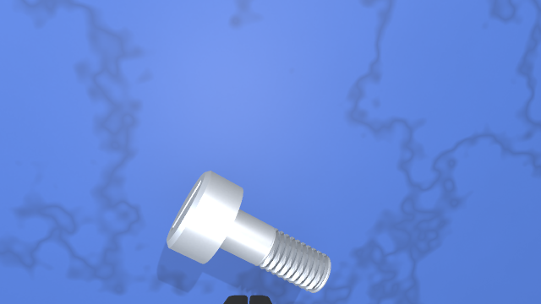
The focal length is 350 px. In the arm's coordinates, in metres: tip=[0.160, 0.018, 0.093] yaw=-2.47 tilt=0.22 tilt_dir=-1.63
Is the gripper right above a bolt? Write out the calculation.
Bolt: at (243, 236)
Spot straight below the gripper: (243, 259)
Error right in the image: about -0.001 m
Error up in the image: about 0.011 m
Image right, in the arm's axes = (cos(yaw), sin(yaw)) = (cos(-2.47), sin(-2.47)) = (-0.783, -0.622)
Image up, in the arm's axes = (-sin(yaw), cos(yaw)) = (0.622, -0.783)
Move = error right * image right + error up * image up = -0.001 * (-0.783, -0.622) + 0.011 * (0.622, -0.783) = (0.008, -0.008) m
Target = tip + move = (0.160, 0.018) + (0.008, -0.008) = (0.168, 0.010) m
Length of the move = sqrt(0.008^2 + (-0.008)^2) = 0.011 m
Lined up (within 0.02 m)? 0.011 < 0.02, so yes
